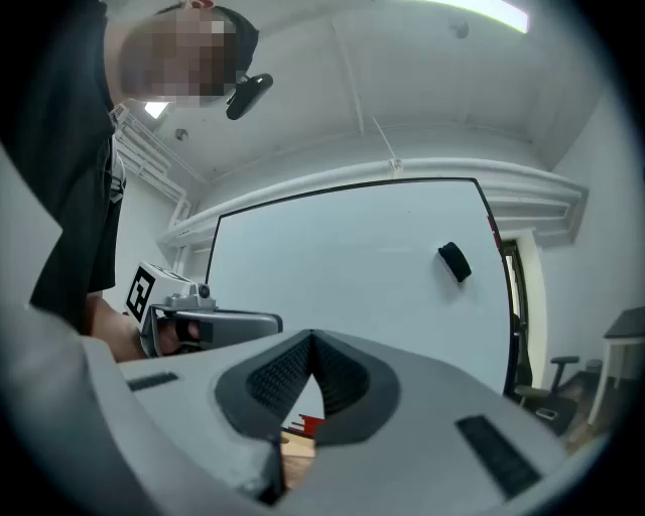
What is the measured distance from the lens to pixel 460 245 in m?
0.389

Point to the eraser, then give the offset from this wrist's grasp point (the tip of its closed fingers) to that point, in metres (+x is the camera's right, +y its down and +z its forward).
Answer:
(454, 262), offset (0.377, -0.036, 0.237)

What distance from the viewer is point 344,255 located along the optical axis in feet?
1.624

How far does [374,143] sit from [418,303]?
181.9 cm

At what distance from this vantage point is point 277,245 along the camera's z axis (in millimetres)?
582

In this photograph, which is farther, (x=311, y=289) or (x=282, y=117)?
(x=282, y=117)

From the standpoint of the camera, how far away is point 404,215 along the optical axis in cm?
47.5

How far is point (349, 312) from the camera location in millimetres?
434

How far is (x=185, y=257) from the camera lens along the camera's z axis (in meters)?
1.774

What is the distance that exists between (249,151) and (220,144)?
429 mm

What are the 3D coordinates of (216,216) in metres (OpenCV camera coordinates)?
(-0.956, -0.370, 1.219)

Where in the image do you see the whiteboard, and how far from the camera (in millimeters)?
(343, 272), 478 millimeters

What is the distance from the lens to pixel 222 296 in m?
0.588

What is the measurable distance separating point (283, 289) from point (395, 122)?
2259mm

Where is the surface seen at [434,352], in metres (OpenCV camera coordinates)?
(0.318, 0.267, 0.324)

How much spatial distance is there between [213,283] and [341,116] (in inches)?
81.36

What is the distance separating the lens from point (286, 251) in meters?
0.561

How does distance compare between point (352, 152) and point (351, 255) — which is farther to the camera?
point (352, 152)
